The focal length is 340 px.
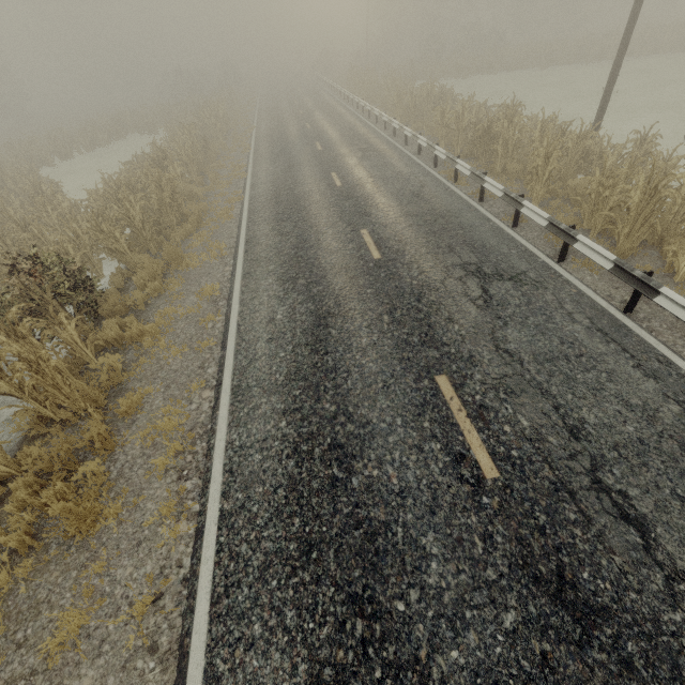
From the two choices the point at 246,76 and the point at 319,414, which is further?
the point at 246,76

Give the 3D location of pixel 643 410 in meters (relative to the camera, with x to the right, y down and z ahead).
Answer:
(4.18, 0.94, 4.75)

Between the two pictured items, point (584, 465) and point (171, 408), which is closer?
point (584, 465)

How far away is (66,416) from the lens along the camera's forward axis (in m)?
6.12

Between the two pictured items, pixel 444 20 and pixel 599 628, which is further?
pixel 444 20

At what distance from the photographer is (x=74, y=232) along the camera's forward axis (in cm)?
1002

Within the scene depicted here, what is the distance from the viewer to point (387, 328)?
21.7 ft

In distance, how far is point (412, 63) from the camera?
111 feet

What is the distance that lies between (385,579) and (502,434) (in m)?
2.39

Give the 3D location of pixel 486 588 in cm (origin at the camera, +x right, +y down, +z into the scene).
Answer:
(146, 250, 348)

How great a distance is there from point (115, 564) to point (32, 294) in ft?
19.7

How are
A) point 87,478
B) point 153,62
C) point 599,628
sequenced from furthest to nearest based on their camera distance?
point 153,62 > point 87,478 > point 599,628

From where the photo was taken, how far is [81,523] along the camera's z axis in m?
4.64

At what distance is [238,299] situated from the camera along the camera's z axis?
27.2ft

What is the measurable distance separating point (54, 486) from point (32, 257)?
5.23 meters

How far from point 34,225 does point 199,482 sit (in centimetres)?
1183

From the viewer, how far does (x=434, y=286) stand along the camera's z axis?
745 centimetres

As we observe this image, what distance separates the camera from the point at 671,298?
5.30 meters

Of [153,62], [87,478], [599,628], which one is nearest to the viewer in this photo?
[599,628]

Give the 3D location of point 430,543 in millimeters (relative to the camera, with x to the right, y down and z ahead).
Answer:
(992, 2254, 3848)

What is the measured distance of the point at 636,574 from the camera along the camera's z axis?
3418 millimetres
